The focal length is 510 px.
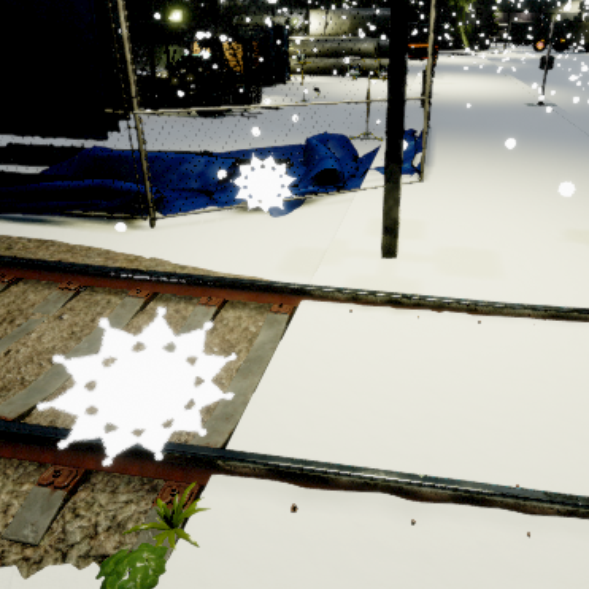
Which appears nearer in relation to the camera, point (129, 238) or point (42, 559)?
point (42, 559)

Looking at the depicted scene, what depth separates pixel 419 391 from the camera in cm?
367

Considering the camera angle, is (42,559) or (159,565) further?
(42,559)

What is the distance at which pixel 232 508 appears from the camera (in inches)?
116

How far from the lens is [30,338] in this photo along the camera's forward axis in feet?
15.5

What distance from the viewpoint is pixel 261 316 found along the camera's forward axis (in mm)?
4935

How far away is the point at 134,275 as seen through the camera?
5284 millimetres

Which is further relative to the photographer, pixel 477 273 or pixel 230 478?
pixel 477 273

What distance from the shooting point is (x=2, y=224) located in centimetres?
749

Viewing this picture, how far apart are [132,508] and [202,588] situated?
29.7 inches

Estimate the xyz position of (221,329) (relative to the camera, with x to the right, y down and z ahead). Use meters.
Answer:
(-0.63, 0.29, 4.77)

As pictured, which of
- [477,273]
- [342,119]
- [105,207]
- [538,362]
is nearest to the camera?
[538,362]

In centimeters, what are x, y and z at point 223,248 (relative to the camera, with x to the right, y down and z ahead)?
(-85, -61, 648)

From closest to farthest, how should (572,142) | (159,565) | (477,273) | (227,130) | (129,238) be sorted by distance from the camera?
(159,565) → (477,273) → (129,238) → (572,142) → (227,130)

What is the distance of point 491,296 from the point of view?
4807 millimetres

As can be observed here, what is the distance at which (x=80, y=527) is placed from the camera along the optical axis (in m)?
3.09

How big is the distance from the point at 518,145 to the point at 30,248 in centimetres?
968

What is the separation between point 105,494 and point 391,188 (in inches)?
146

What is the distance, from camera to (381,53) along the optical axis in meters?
30.3

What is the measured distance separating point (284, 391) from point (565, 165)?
8207mm

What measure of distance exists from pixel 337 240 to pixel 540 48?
1420 centimetres

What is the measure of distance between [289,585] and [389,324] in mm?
2376

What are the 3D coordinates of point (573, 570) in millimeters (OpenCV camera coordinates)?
(1371, 1334, 2469)
